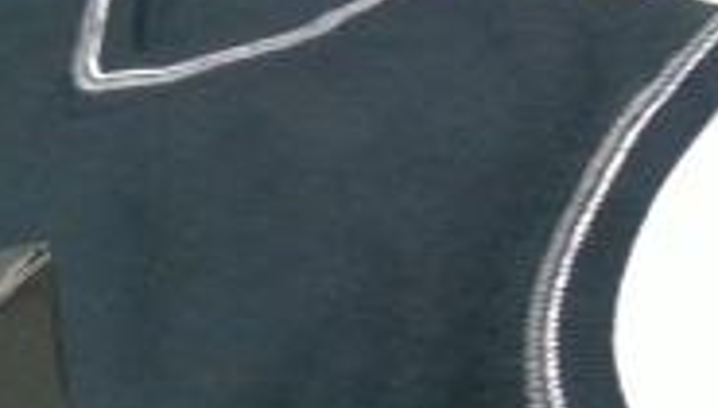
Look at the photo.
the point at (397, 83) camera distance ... 11.4 inches.
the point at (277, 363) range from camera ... 8.5 inches.
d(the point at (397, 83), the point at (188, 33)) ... 3.6 inches.
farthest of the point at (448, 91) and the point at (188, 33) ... The point at (188, 33).
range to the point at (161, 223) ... 10.1 inches.
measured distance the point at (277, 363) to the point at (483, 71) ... 5.1 inches.
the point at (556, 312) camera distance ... 8.5 inches.
